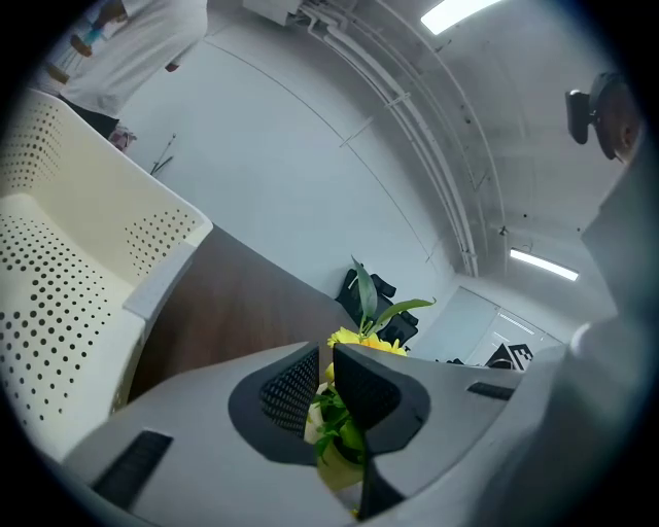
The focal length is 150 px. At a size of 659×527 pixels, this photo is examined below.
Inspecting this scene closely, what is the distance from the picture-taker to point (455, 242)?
283.4cm

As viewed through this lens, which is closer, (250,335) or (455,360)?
(250,335)

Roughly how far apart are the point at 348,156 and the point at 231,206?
1440 mm

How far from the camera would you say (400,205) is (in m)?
2.069

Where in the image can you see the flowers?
(359, 342)

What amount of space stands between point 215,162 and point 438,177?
103.50 inches

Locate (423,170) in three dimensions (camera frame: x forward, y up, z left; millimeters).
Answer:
(2039, 1487, -1513)

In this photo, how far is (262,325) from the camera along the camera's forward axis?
28.8 cm

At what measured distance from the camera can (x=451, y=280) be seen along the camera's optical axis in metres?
3.114

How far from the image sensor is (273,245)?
1678 mm

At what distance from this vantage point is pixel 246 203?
1455 mm

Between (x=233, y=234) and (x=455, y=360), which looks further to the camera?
(x=455, y=360)

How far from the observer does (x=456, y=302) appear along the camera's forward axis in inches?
111.30

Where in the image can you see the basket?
(62,257)

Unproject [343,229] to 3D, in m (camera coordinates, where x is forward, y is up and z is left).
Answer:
(1.887, 0.423, -0.179)

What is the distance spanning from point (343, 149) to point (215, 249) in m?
1.835

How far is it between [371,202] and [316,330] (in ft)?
6.138

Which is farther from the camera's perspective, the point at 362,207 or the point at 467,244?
the point at 467,244

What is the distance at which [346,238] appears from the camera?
1.933m
